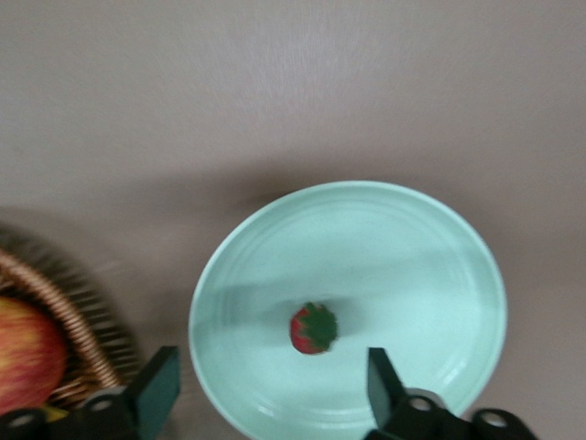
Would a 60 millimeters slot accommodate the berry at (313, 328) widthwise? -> Yes.
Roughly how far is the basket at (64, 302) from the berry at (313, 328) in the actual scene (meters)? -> 0.144 meters
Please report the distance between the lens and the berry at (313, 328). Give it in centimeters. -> Around 21.3 centimeters.
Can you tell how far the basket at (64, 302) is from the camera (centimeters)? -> Roughly 19.9 centimeters from the viewpoint.
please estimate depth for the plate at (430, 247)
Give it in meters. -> 0.225 meters, roughly.
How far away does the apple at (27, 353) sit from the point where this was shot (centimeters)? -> That's 18.6 centimeters.
